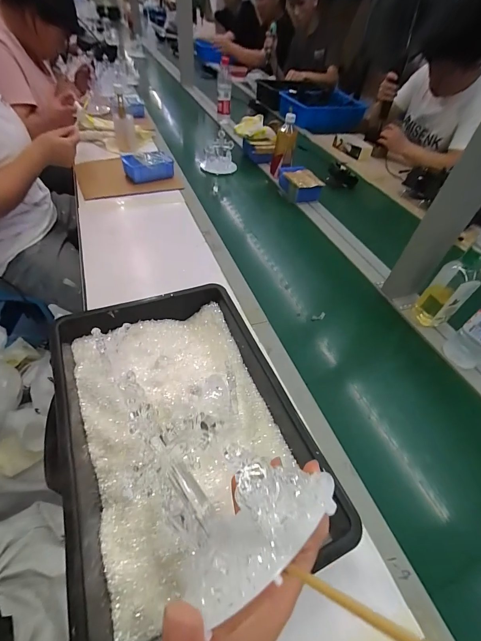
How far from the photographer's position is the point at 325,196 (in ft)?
3.81

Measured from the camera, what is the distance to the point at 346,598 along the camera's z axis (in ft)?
0.48

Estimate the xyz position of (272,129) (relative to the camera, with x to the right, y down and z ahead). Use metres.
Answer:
(0.122, -0.729, 1.167)

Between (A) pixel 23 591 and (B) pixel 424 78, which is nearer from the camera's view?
(A) pixel 23 591

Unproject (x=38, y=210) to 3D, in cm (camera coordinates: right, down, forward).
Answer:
(-61.6, -32.9, 91.5)

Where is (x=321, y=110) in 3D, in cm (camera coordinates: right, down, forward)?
(41.6, -106.8, 156.0)

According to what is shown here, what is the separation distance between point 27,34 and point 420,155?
67.87 inches

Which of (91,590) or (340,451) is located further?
(340,451)

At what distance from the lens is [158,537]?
31.1 centimetres

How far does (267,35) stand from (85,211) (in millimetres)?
1948

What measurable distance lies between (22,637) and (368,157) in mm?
1639

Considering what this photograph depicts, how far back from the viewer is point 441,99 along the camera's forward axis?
4.027ft

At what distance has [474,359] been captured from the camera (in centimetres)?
54.6

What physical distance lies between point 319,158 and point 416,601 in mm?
1415

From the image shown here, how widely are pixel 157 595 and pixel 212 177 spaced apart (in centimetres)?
115.4

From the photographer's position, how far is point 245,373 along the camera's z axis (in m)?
0.46

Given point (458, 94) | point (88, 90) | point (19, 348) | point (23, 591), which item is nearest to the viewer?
point (23, 591)

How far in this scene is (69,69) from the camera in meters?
1.84

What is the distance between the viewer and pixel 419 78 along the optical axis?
1267mm

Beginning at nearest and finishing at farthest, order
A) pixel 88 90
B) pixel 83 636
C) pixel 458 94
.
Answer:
pixel 83 636 → pixel 458 94 → pixel 88 90

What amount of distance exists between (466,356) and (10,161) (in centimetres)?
130.7

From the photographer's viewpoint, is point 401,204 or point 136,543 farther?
point 401,204

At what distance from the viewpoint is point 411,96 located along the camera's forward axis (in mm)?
1312
